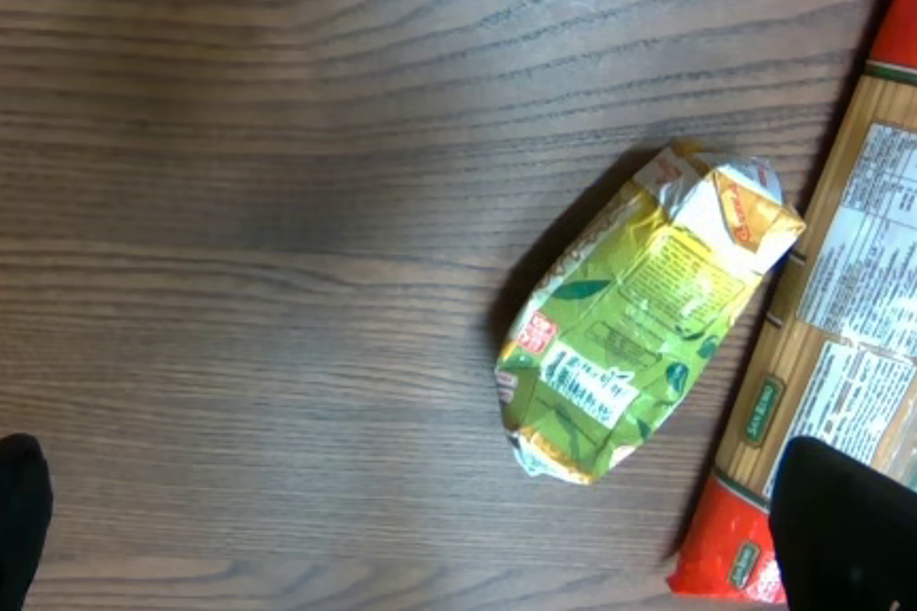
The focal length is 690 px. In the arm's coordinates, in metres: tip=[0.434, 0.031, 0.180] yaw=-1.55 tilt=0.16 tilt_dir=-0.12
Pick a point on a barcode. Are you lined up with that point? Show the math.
Barcode: pixel (597, 389)
Going straight down, the gripper lands at: (389, 174)
Error right in the picture ≈ 0.079 m
Error up in the picture ≈ -0.074 m
Picture right, in the arm's axes = (cos(yaw), sin(yaw)) = (cos(-1.55), sin(-1.55)) = (0.021, -1.000)
Picture up, in the arm's axes = (-sin(yaw), cos(yaw)) = (1.000, 0.021)
Move = error right × picture right + error up × picture up = 0.079 × (0.021, -1.000) + (-0.074) × (1.000, 0.021) = (-0.072, -0.081) m
New position = tip + move = (0.434, 0.031) + (-0.072, -0.081) = (0.362, -0.050) m
Distance to move = √((-0.072)² + (-0.081)²) = 0.108 m
Lined up (within 0.02 m)? 0.108 ≥ 0.02, so no
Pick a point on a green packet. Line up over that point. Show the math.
Green packet: pixel (639, 300)
Going straight down, the gripper lands at: (389, 174)
Error right in the picture ≈ 0.089 m
Error up in the picture ≈ -0.035 m
Picture right, in the arm's axes = (cos(yaw), sin(yaw)) = (cos(-1.55), sin(-1.55)) = (0.021, -1.000)
Picture up, in the arm's axes = (-sin(yaw), cos(yaw)) = (1.000, 0.021)
Move = error right × picture right + error up × picture up = 0.089 × (0.021, -1.000) + (-0.035) × (1.000, 0.021) = (-0.033, -0.090) m
New position = tip + move = (0.434, 0.031) + (-0.033, -0.090) = (0.401, -0.059) m
Distance to move = √((-0.033)² + (-0.090)²) = 0.096 m
Lined up before moving (within 0.02 m)? 0.096 ≥ 0.02, so no
